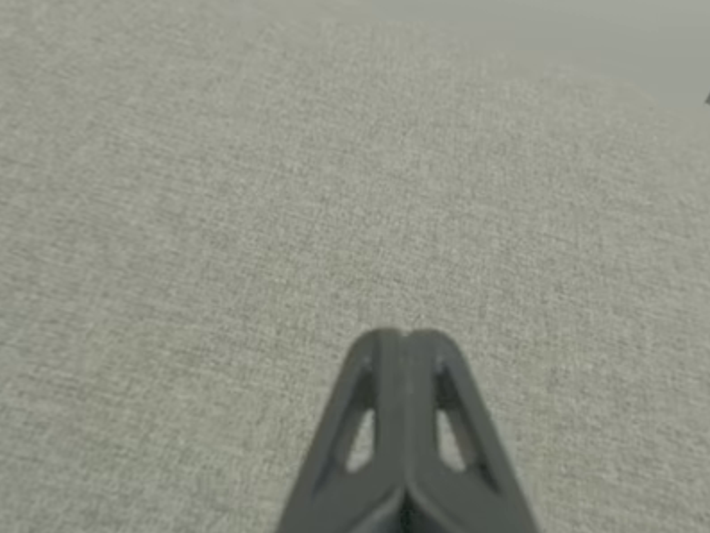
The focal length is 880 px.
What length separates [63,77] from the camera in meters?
0.29

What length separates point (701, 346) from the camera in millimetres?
249

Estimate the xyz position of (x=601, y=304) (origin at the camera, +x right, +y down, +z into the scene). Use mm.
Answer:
(74, 11, 254)

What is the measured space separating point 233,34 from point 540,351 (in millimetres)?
184

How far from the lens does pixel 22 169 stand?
0.827 feet

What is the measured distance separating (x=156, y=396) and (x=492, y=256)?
0.364 feet

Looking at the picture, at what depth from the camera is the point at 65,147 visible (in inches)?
10.35

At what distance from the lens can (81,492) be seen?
0.584 feet

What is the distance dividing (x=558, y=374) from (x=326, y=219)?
0.08 metres

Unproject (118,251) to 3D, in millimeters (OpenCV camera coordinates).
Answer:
(-59, -4, 232)

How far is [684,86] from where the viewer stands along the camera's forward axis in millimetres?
710

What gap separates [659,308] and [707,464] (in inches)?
2.33

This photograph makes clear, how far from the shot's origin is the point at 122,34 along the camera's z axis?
0.33 metres

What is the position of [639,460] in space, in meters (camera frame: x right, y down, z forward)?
(0.071, 0.048, 0.210)

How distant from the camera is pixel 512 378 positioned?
0.22 metres

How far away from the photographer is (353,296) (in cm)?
23.6
